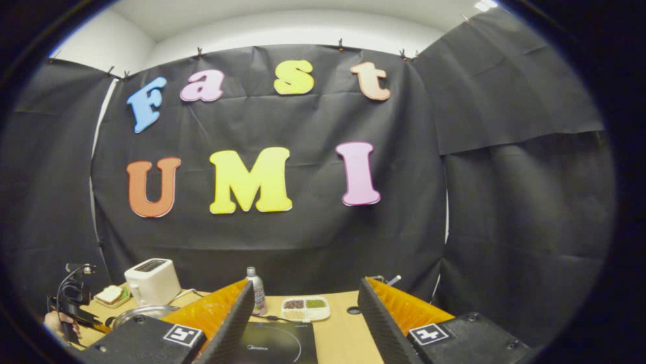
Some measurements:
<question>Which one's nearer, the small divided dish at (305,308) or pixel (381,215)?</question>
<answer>the small divided dish at (305,308)</answer>
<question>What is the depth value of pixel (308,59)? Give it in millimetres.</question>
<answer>970 mm</answer>
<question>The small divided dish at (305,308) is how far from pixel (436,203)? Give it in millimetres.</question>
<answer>757 mm</answer>
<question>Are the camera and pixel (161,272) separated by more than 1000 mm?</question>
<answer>no</answer>
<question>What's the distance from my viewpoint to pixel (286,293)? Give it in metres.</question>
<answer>0.785 m</answer>
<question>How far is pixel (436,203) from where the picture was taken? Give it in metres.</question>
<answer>0.874 m</answer>
